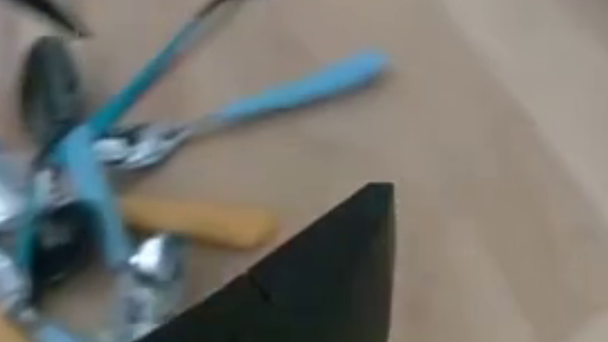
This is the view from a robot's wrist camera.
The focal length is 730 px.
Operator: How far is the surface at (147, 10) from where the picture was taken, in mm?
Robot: 461 mm
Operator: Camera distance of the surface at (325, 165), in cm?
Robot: 34.4 cm
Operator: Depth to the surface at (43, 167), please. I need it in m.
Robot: 0.411 m
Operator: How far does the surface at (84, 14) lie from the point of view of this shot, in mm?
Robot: 483 mm
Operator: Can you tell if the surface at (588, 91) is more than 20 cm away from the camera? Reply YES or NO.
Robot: YES
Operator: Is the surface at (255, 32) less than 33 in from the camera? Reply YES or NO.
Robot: YES
